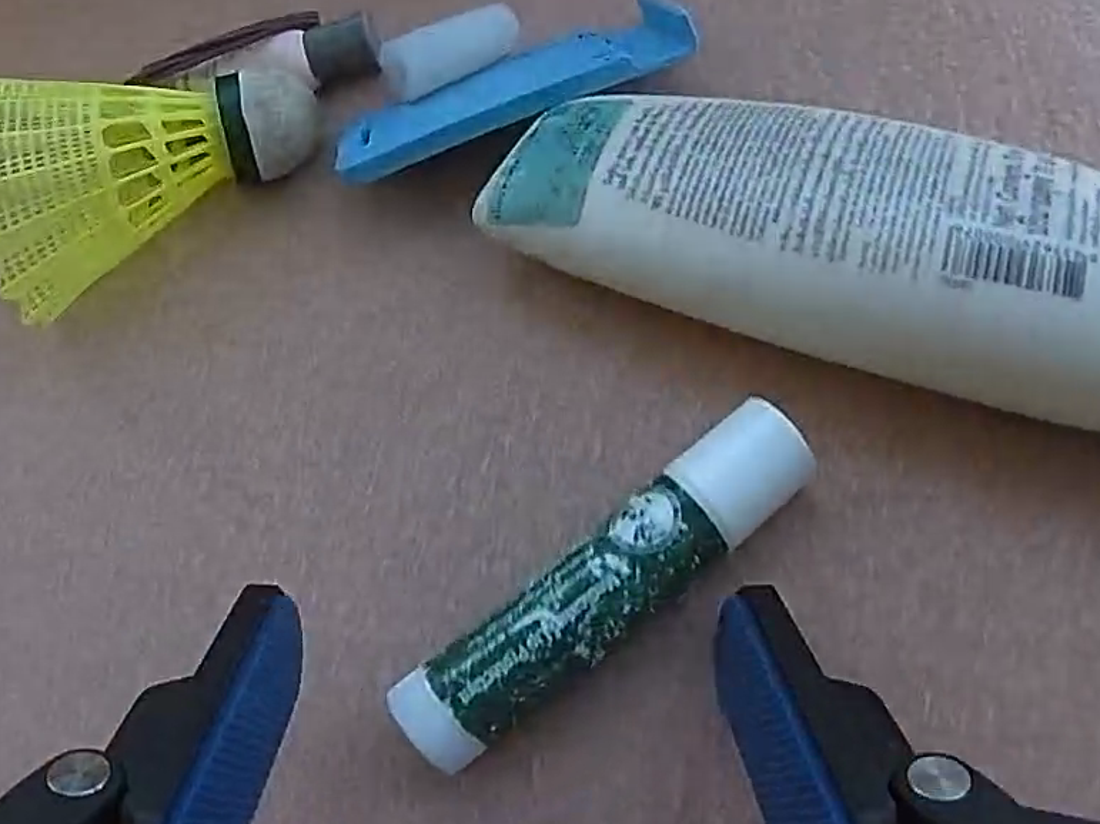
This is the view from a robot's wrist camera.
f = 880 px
If the image's left-right axis were kept as is, which side of the yellow shuttlecock would the green lip balm tube be on: left or right?
right
Sweeping your eyes across from the right edge, would the yellow shuttlecock be seen before or after the midpoint?
after
Suppose the white lotion bottle at 888,258 got nudged directly away from the green lip balm tube. Would it move to the right or left in the image?
right
Were the white lotion bottle at 888,258 swapped with the blue plastic clip, would the white lotion bottle at 888,258 move toward the right side of the frame?
no
